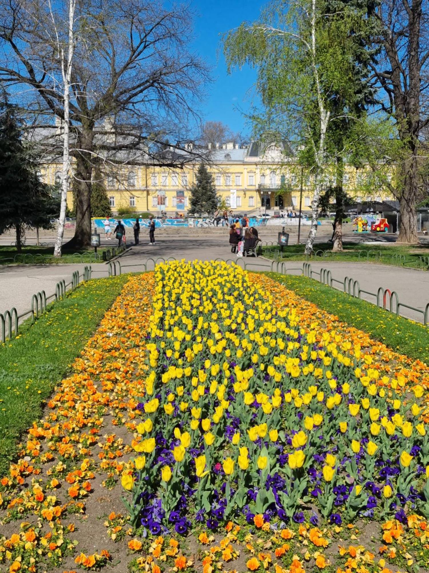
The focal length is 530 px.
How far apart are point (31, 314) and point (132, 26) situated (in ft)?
59.1

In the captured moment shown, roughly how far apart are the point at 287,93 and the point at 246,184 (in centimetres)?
5615

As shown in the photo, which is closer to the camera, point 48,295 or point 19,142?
point 48,295

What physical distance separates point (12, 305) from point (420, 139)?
29131 mm

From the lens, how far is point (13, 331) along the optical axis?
8.52 meters

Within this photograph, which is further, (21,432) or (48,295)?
(48,295)

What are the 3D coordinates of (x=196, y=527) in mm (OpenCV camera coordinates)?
(-115, 1549, 3438)

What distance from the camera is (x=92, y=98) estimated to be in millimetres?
21828

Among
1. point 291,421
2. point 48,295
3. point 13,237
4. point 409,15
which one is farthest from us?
point 13,237

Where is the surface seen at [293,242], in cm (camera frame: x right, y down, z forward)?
(518, -288, 3500)

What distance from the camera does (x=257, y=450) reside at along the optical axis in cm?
388

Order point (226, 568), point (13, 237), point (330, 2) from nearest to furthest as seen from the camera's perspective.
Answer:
point (226, 568), point (330, 2), point (13, 237)

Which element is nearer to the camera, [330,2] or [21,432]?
[21,432]

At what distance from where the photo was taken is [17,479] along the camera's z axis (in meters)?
3.91

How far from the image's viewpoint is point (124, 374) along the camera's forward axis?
6.44 meters

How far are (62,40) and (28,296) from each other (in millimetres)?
12563

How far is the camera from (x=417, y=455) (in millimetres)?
4082

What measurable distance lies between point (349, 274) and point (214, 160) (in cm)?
1260

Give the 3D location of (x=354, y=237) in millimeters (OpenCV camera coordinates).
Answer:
(10831, -3825, 41312)

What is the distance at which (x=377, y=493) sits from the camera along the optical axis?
3670 mm

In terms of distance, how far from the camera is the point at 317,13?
19.8 m

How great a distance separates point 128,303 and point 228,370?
19.1 ft

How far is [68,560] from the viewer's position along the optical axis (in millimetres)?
3207
